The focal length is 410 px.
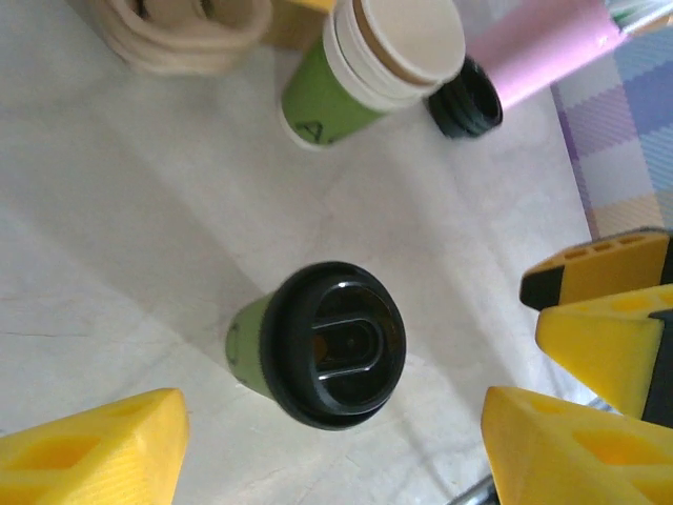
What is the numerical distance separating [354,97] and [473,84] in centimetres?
25.9

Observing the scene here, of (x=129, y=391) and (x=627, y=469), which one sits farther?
(x=129, y=391)

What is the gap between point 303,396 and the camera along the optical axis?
0.648 ft

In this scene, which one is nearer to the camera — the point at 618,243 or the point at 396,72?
the point at 618,243

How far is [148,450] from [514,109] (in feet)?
2.09

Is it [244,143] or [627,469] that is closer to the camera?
[627,469]

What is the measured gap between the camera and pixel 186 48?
253 millimetres

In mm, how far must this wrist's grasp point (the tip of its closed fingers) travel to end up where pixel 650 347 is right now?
99

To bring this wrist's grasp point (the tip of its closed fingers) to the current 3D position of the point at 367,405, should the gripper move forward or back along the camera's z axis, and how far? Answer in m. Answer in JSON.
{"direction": "forward", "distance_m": 0.115}

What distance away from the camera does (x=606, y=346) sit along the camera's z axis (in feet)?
0.43

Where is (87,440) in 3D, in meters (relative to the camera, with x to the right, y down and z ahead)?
(-0.041, 0.032, 0.070)

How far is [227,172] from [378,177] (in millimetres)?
155

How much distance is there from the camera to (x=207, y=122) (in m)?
0.32

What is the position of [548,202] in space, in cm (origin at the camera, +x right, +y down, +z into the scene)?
(31.1, -7.3, 58.5)

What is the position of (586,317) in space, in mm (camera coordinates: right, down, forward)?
(85, 21, 137)

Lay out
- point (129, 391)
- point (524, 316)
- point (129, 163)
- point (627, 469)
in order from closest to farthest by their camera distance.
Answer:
point (627, 469), point (129, 391), point (129, 163), point (524, 316)

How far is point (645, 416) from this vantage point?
4.94 inches

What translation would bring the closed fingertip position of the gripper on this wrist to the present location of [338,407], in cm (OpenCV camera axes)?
(0.3, 3.9, 10.5)

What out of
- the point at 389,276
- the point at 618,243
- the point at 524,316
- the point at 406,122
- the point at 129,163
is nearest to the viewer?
the point at 618,243

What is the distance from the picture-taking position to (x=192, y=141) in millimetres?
314

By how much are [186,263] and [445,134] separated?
332 mm

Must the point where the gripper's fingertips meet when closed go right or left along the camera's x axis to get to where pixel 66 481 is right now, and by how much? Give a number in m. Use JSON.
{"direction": "left", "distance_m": 0.038}

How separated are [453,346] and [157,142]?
13.07 inches

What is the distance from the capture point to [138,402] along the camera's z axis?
3.24 inches

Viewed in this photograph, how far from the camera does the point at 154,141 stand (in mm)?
298

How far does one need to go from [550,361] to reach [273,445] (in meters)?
0.38

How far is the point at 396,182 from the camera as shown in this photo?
16.71 inches
